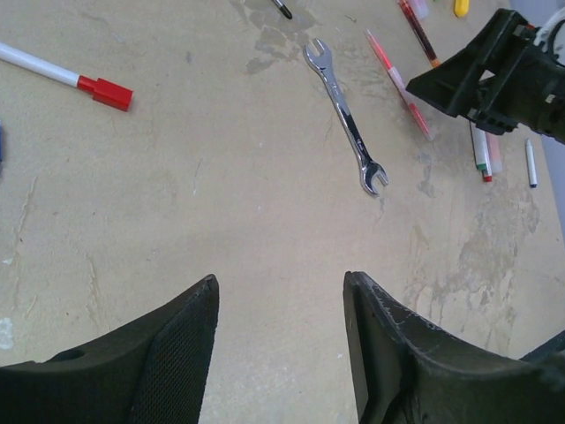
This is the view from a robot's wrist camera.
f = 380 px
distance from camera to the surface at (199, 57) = 32.2 cm.
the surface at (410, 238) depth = 41.9 cm.
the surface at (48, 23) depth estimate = 26.7 cm.
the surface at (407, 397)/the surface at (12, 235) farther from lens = The surface at (12, 235).
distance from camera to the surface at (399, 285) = 39.8 cm.
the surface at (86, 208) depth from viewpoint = 26.0 cm.
